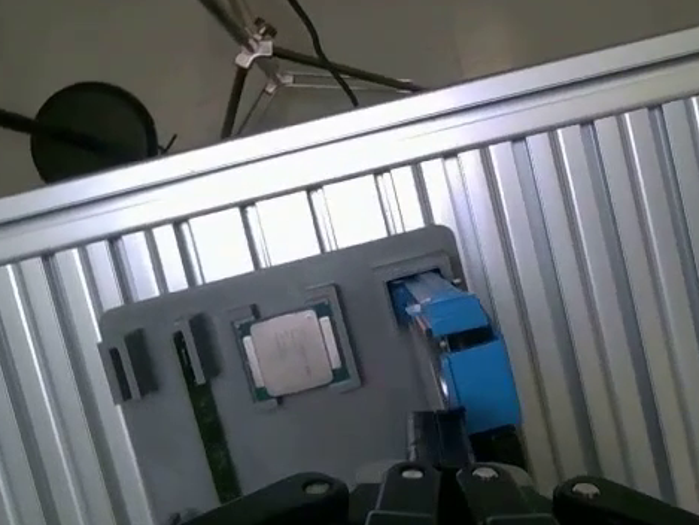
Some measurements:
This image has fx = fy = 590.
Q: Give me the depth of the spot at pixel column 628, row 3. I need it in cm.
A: Roughly 111.5cm from the viewpoint.
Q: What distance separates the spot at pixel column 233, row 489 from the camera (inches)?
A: Approximately 13.2in.
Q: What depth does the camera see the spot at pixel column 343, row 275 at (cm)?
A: 33.2cm or so.
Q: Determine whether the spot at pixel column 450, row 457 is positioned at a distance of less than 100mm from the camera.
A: no
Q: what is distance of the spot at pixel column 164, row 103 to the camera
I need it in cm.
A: I'd estimate 115.7cm.
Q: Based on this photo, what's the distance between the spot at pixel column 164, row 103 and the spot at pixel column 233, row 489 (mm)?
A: Looks like 974mm.
